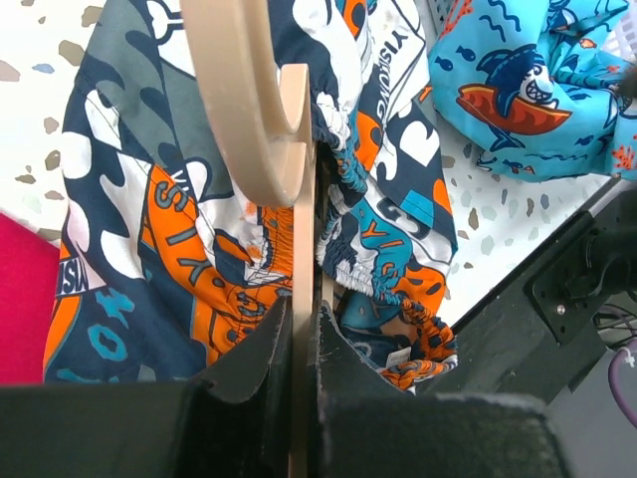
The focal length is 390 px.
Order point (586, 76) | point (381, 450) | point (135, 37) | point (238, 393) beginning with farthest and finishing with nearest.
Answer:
1. point (586, 76)
2. point (135, 37)
3. point (238, 393)
4. point (381, 450)

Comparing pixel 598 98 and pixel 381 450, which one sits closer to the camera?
pixel 381 450

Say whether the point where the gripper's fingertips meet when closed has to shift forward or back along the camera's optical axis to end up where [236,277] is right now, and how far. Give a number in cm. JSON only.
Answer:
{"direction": "forward", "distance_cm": 5.9}

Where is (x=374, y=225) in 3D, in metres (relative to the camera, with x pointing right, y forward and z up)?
(0.032, 0.251, 0.011)

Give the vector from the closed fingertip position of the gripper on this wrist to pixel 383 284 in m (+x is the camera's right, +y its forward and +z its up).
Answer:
(0.044, 0.091, -0.002)

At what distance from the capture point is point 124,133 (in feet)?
0.665

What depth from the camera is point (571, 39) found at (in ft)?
1.256

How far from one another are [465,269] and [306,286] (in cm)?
25.7

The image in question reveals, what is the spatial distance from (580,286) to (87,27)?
46.8cm

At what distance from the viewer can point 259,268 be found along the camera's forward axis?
202 millimetres

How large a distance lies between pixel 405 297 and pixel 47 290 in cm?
21.4

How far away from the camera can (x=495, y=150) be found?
0.978 feet

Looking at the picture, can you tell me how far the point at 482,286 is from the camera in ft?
1.157

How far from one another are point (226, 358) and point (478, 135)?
0.908ft

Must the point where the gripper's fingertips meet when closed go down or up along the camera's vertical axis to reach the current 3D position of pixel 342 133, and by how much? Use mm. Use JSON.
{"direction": "up", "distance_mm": 69}

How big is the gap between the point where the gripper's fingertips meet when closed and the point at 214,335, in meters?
0.084

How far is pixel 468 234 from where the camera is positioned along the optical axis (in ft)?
1.160

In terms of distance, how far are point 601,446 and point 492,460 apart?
1.537 ft

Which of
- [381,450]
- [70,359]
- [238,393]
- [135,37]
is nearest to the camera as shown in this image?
[381,450]

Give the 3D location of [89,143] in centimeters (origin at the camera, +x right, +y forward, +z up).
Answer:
(-11.7, 19.0, 4.9)

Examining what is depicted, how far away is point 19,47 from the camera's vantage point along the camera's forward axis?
0.798ft

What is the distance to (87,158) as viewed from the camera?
189 millimetres

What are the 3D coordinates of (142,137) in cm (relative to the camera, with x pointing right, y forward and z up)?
(-9.9, 20.9, 5.6)

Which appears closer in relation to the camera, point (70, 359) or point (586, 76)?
point (70, 359)

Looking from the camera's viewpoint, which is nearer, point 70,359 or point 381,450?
point 381,450

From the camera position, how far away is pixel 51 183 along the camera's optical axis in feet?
0.791

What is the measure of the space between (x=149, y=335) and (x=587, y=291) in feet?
1.290
